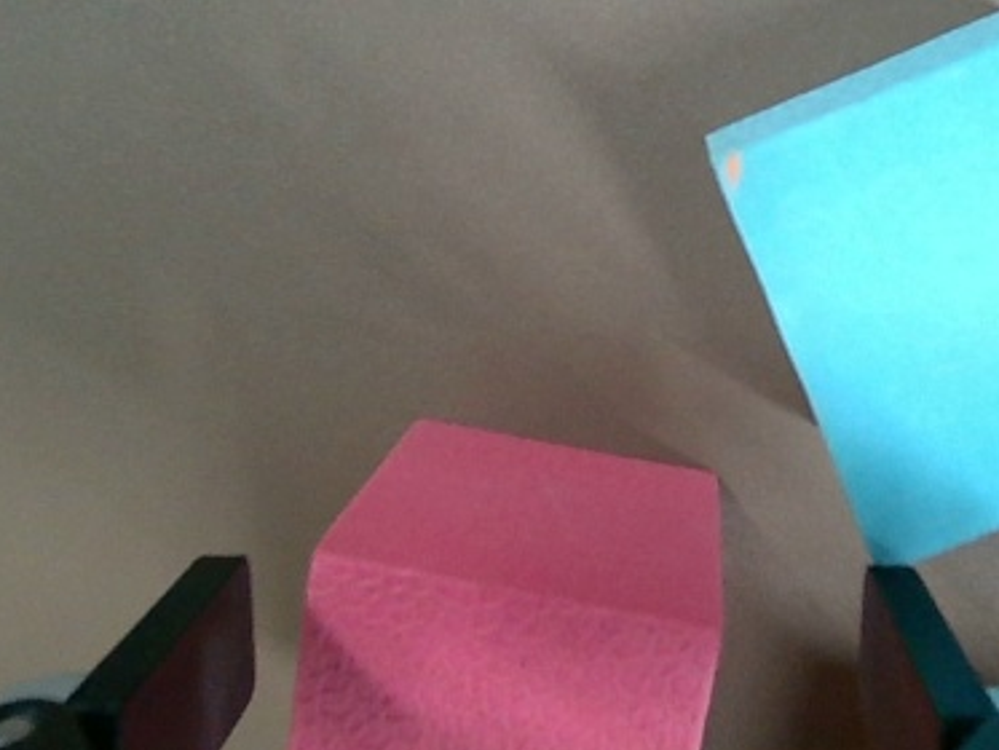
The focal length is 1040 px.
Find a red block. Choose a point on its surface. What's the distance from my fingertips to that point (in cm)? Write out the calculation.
Where the fingertips would meet: pixel (559, 615), depth ≈ 16.4 cm
Red block: pixel (523, 644), depth ≈ 13.8 cm
Forward = object depth - fingertip depth = 13.8 - 16.4 = -2.6 cm
Right of the fingertips ≈ -0.3 cm
Down from the fingertips ≈ -0.6 cm
Straight-line distance = √(forward² + right² + down²) = √((-2.6)² + (-0.3)² + (-0.6)²) = 2.7 cm
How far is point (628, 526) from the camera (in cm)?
16.8
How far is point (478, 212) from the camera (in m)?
0.198
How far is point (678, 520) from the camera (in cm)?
17.4
